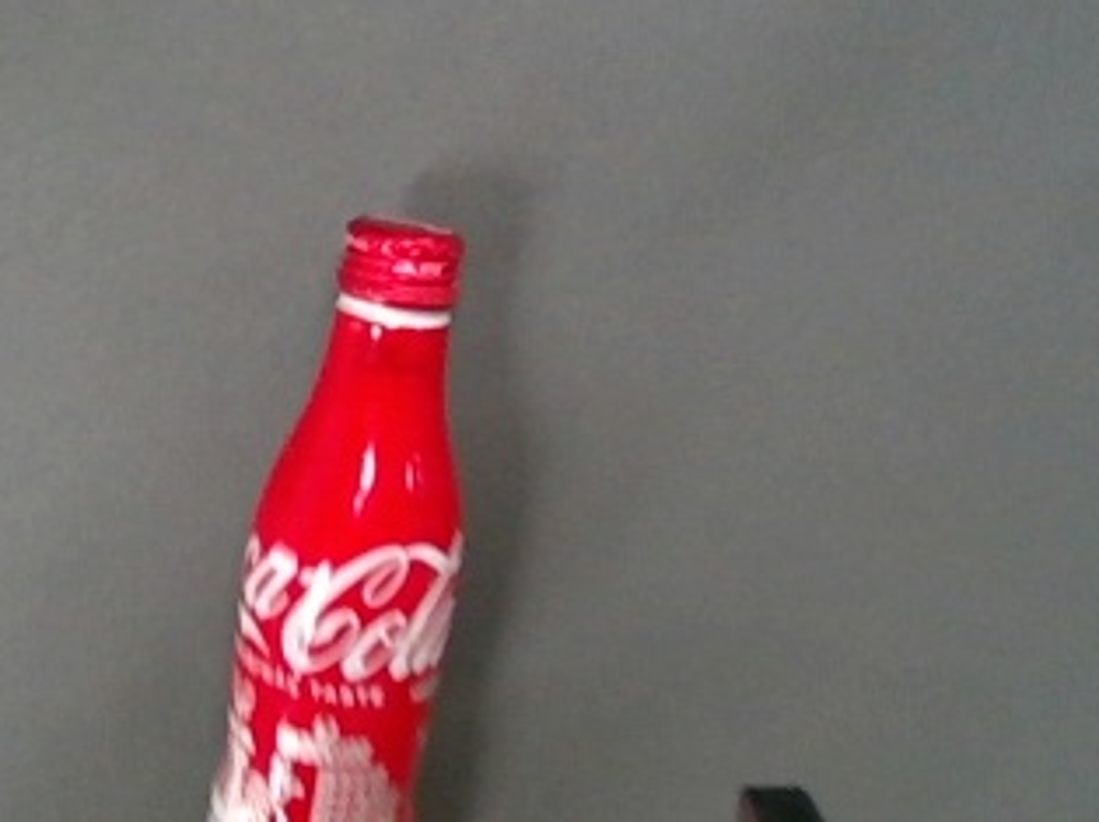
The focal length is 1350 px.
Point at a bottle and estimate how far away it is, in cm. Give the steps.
Pixel: (341, 610)
Endpoints: (243, 586), (448, 615)
Size in pixels = sqrt((448 - 243)**2 + (615 - 586)**2) = 207 px
Physical size ~ 4.6 cm
Depth = focal length * physical size / size in pixels = 1350 * 4.6 / 207 = 30.0 cm
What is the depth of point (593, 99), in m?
0.33
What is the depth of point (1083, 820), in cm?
36.8
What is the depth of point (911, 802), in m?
0.37
